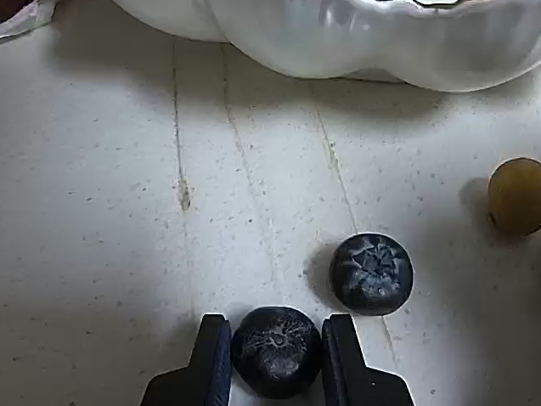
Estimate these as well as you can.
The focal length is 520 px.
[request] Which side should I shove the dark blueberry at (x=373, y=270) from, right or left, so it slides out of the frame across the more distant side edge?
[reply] Right
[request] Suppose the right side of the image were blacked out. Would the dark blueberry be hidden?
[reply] Yes
